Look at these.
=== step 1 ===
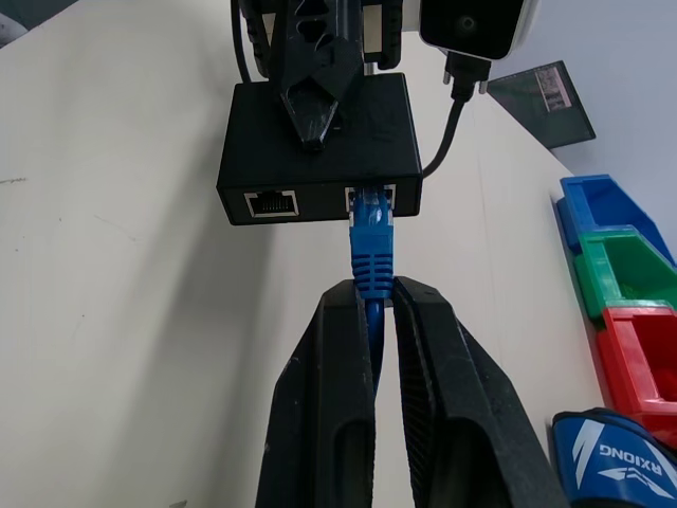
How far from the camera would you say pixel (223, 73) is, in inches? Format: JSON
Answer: {"estimate_in": 11.6}
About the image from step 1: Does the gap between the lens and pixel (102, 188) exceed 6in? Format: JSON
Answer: {"estimate": true}
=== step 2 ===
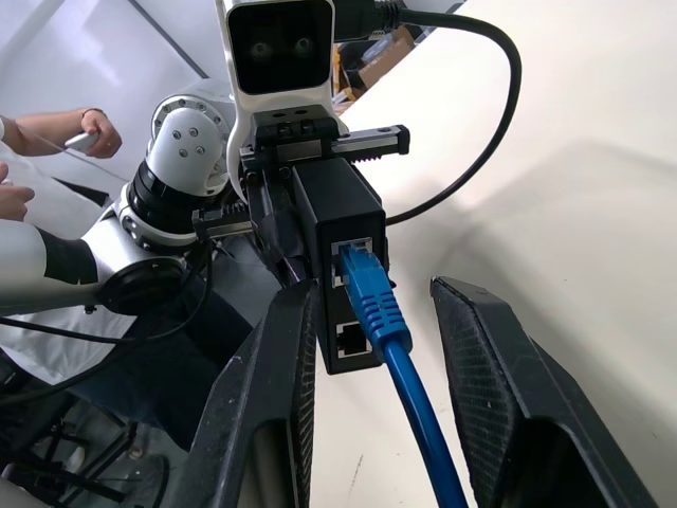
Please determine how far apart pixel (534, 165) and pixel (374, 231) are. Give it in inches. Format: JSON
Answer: {"estimate_in": 8.1}
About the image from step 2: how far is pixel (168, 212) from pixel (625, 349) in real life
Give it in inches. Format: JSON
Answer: {"estimate_in": 10.6}
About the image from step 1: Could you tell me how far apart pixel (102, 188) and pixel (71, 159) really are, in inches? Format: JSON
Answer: {"estimate_in": 0.8}
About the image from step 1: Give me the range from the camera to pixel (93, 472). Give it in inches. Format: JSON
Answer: {"estimate_in": 6.0}
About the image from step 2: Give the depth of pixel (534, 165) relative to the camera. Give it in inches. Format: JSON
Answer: {"estimate_in": 11.0}
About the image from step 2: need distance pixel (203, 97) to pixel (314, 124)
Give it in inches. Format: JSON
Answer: {"estimate_in": 4.4}
